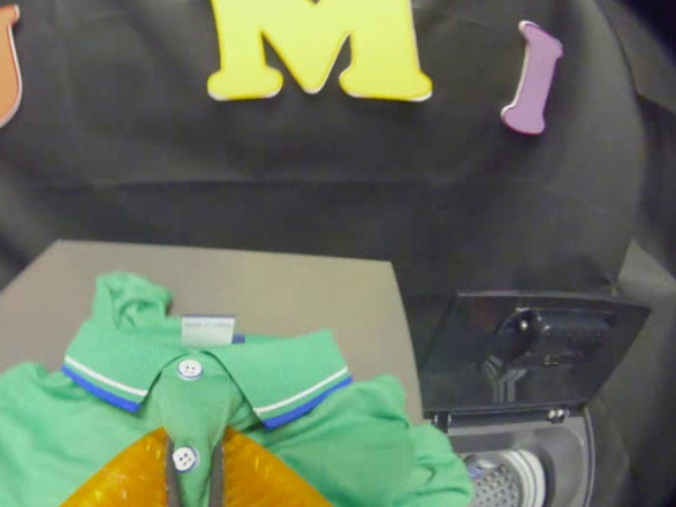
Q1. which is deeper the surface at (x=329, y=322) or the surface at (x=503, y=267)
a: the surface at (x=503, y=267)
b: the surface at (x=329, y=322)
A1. a

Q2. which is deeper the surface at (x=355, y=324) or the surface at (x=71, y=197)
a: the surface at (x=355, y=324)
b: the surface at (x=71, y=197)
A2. b

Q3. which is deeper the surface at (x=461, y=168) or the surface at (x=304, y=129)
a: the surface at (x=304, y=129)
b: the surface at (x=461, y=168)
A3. b

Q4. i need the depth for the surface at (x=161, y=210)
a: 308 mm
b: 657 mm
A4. b

